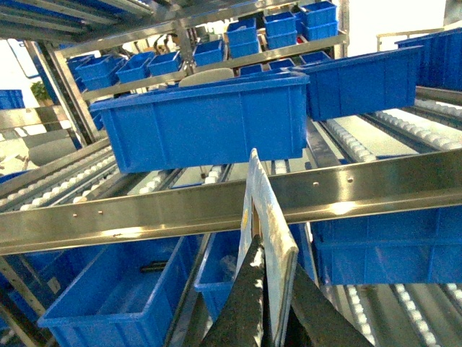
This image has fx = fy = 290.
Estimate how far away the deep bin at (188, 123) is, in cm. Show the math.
True span ≈ 44.3 cm
Edges: (107, 131), (305, 113)
Span in the image = √((305 − 107)² + (131 − 113)²) = 199 px
Distance from the camera = focal length × true span ÷ span in the image = 290 × 44.3 ÷ 199 = 64.6 cm
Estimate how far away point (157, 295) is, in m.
0.92
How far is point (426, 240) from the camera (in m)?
0.84
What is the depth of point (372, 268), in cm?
90.4
